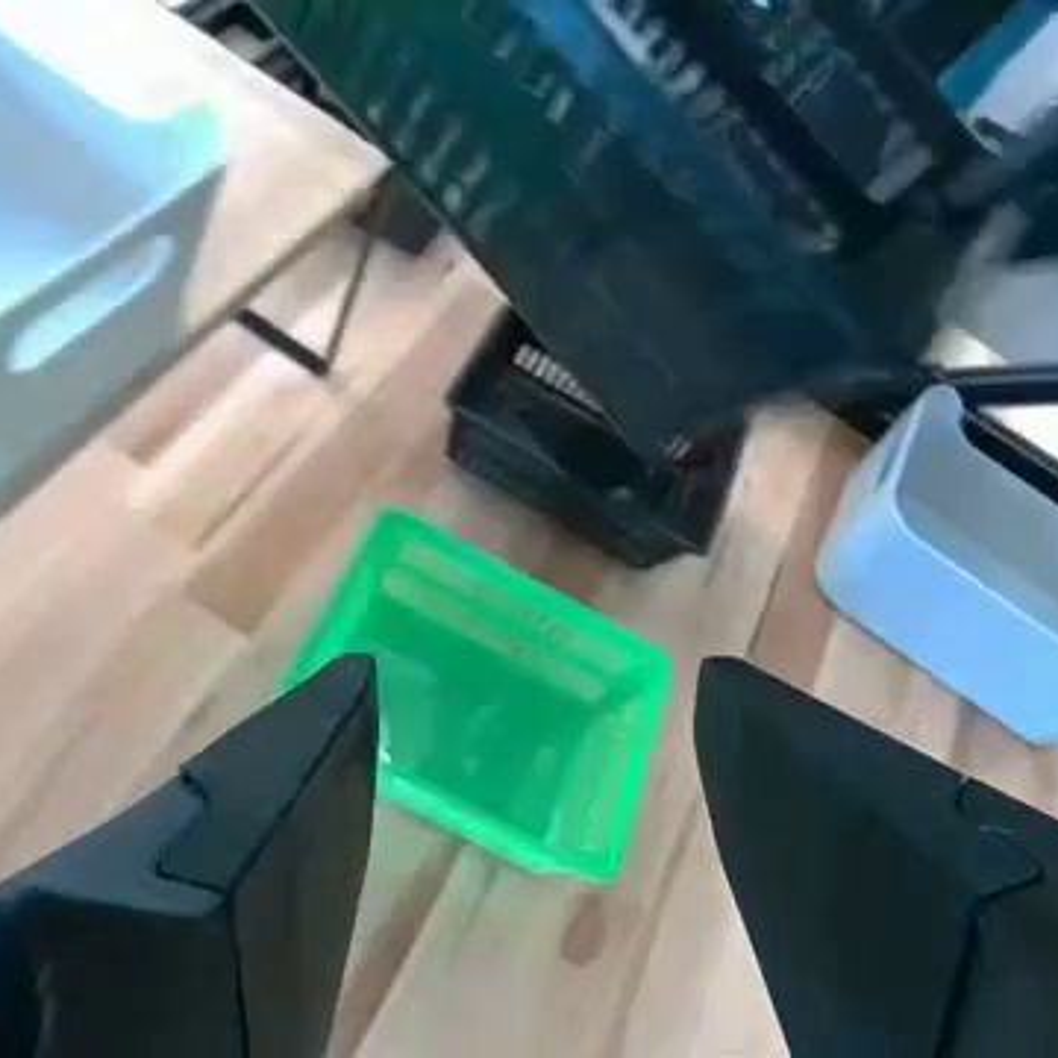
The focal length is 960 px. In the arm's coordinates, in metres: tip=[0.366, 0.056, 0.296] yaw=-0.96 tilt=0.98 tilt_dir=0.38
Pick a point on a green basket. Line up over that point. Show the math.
Green basket: pixel (524, 680)
Where the gripper would land: (234, 1029)
Offset right in the picture ~ 0.120 m
Offset up in the picture ~ 0.160 m
Picture right, in the arm's axes = (cos(yaw), sin(yaw)) = (cos(-0.96), sin(-0.96)) = (0.574, -0.819)
Picture up, in the arm's axes = (-sin(yaw), cos(yaw)) = (0.819, 0.574)
Move = offset right * picture right + offset up * picture up = 0.120 * (0.574, -0.819) + 0.160 * (0.819, 0.574) = (0.200, -0.006) m
New position = tip + move = (0.366, 0.056) + (0.200, -0.006) = (0.566, 0.050) m
Distance to move = sqrt(0.200**2 + (-0.006)**2) = 0.200 m
Already lined up (within 0.02 m)? 0.200 >= 0.02, so no
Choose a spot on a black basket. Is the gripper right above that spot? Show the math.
Black basket: pixel (536, 442)
Where the gripper would land: (234, 1029)
Offset right in the picture ~ 0.116 m
Offset up in the picture ~ 0.280 m
Picture right, in the arm's axes = (cos(yaw), sin(yaw)) = (cos(-0.96), sin(-0.96)) = (0.574, -0.819)
Picture up, in the arm's axes = (-sin(yaw), cos(yaw)) = (0.819, 0.574)
Move = offset right * picture right + offset up * picture up = 0.116 * (0.574, -0.819) + 0.280 * (0.819, 0.574) = (0.296, 0.066) m
New position = tip + move = (0.366, 0.056) + (0.296, 0.066) = (0.662, 0.122) m
Distance to move = sqrt(0.296**2 + 0.066**2) = 0.303 m
Lined up (within 0.02 m)? 0.303 >= 0.02, so no
